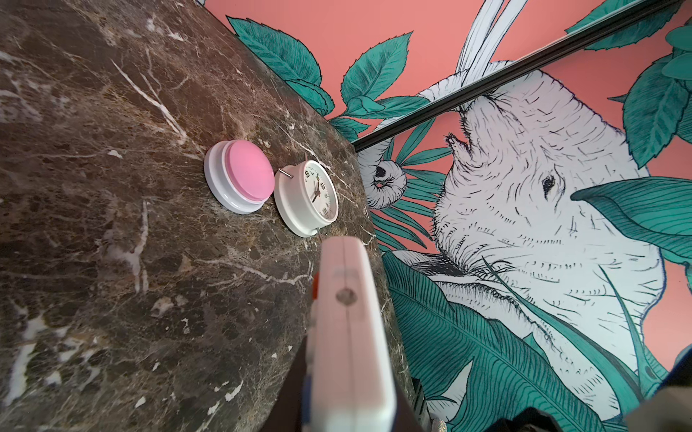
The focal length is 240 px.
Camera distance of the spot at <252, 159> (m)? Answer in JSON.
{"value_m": 0.293}
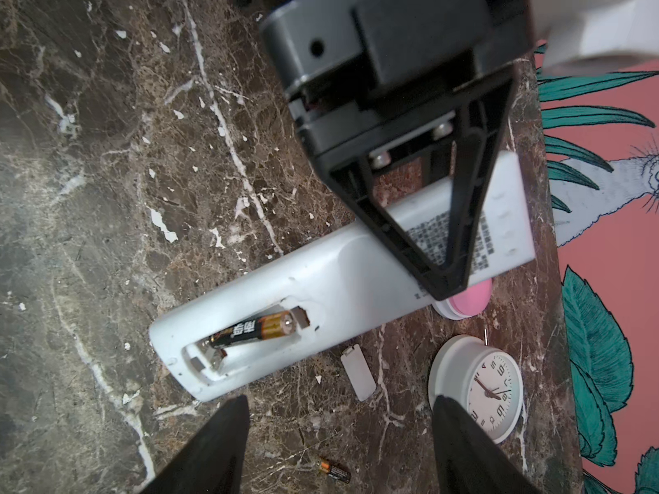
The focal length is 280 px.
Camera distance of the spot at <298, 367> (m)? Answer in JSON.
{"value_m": 0.281}
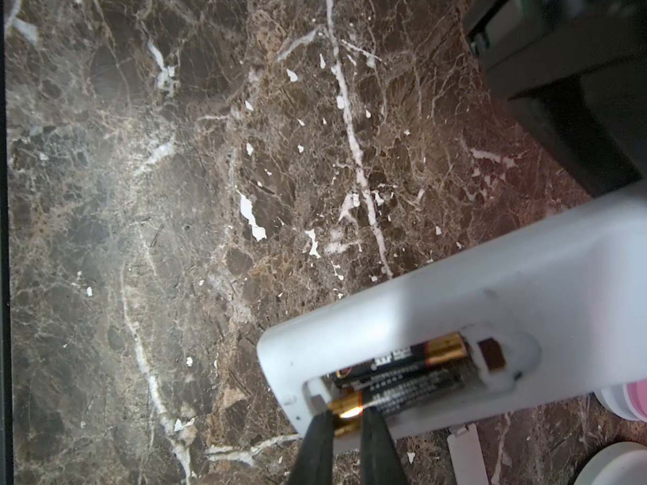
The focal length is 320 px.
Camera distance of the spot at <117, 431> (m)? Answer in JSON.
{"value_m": 0.206}
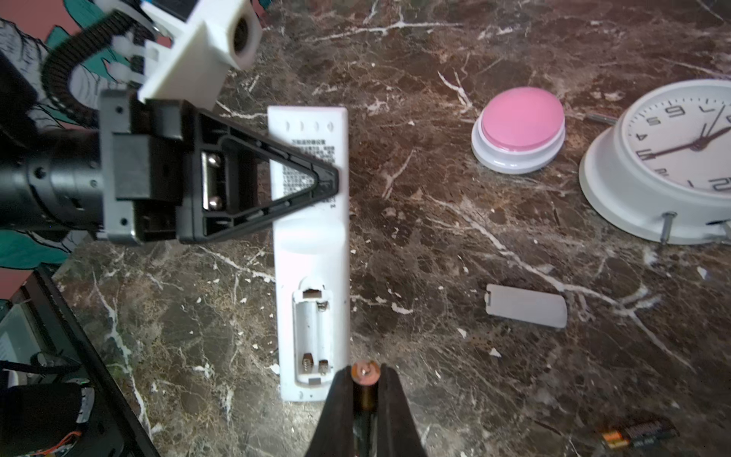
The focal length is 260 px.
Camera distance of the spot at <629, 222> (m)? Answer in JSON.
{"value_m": 0.207}
